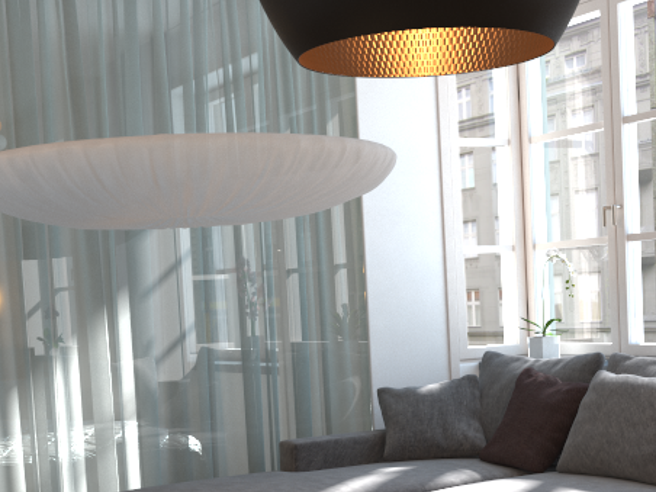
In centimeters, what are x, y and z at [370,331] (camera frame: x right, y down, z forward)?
(20, 41, 610)

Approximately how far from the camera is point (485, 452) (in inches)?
210

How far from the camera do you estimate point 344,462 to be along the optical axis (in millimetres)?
5576

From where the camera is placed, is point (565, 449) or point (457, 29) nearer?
point (457, 29)

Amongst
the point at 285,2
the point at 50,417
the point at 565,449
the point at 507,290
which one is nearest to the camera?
the point at 285,2

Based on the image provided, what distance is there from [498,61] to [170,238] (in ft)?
13.9

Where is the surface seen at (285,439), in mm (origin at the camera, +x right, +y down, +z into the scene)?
(-198, 885, 5852)

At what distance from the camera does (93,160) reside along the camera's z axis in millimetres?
3750

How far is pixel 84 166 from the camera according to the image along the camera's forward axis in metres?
3.77

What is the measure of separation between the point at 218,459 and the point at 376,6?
4.61 m

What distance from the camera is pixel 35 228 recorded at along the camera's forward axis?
537 centimetres

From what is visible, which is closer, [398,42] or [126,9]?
[398,42]

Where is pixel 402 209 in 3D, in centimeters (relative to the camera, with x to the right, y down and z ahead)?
(36, -17, 623)

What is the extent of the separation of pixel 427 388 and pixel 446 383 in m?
0.09

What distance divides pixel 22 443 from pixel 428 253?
217 centimetres

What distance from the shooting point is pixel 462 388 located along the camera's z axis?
571 centimetres

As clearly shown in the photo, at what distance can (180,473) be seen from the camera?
5597 mm

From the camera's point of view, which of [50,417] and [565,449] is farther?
[50,417]

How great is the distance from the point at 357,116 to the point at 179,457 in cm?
181

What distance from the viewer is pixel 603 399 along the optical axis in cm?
486

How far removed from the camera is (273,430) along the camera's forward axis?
583 cm

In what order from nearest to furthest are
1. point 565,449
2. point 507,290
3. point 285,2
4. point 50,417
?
point 285,2 → point 565,449 → point 50,417 → point 507,290

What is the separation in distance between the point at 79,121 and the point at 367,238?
1.46 m
